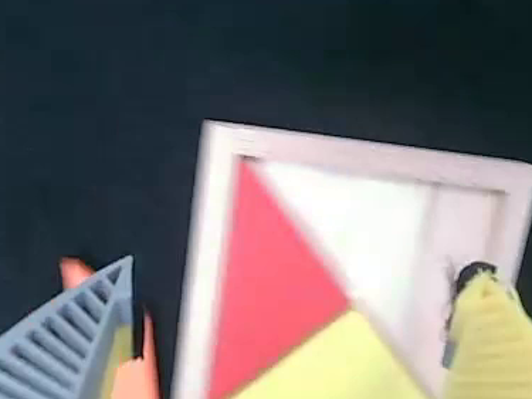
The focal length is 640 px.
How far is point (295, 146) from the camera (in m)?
0.22
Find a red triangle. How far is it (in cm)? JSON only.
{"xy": [280, 293], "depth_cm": 23.5}
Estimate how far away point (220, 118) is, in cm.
22.1
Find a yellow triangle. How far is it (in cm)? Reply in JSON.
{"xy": [344, 378], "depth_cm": 24.6}
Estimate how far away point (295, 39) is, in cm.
21.6
